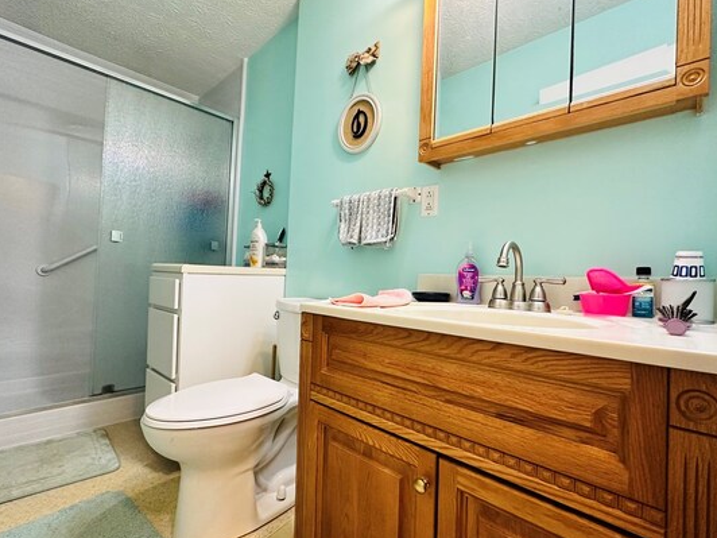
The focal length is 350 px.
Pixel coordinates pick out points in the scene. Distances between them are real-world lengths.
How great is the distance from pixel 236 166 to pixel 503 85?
1.92m

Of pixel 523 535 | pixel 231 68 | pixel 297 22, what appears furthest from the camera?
pixel 231 68

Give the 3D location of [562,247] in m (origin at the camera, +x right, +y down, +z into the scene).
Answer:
(0.58, -0.06, 1.00)

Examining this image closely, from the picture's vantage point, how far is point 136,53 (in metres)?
2.38

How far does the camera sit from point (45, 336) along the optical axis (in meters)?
2.25

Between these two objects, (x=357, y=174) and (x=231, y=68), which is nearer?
(x=357, y=174)

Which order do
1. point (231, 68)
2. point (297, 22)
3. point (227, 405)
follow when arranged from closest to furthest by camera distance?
point (227, 405) < point (297, 22) < point (231, 68)

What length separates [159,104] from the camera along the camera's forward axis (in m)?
2.20

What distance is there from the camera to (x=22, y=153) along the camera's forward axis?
215 cm

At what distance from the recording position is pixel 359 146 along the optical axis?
1.56m

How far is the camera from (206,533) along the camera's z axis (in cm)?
110

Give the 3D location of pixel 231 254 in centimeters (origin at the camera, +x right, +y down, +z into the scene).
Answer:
(-92, -10, 256)

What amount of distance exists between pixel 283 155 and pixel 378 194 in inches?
38.2

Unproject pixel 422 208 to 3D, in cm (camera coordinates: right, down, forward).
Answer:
(24, -23, 134)

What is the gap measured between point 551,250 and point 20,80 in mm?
2989

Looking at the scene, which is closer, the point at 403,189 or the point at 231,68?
the point at 403,189

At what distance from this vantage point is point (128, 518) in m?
1.21

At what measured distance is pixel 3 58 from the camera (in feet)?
6.66

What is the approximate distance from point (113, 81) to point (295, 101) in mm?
1079

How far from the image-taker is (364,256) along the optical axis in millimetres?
1537

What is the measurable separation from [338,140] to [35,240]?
78.8 inches

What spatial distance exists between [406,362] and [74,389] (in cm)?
231

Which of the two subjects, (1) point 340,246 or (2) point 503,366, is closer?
(2) point 503,366
